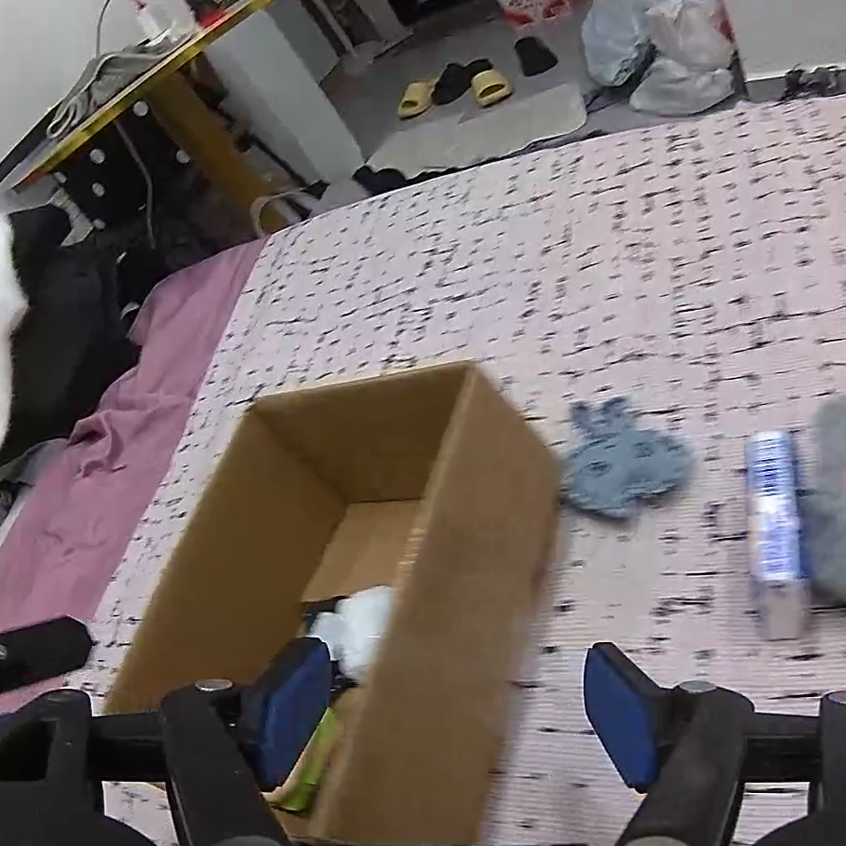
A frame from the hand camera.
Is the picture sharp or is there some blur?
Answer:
It's a bit soft, with some motion blur on the nearer objects.
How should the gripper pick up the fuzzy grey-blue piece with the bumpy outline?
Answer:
Come down from above and pinch it gently near the middle, since it looks soft.
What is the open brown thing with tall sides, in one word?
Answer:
Box
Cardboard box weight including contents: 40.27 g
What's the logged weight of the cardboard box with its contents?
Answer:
40.27 g
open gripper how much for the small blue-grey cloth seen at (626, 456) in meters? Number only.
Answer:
0.063
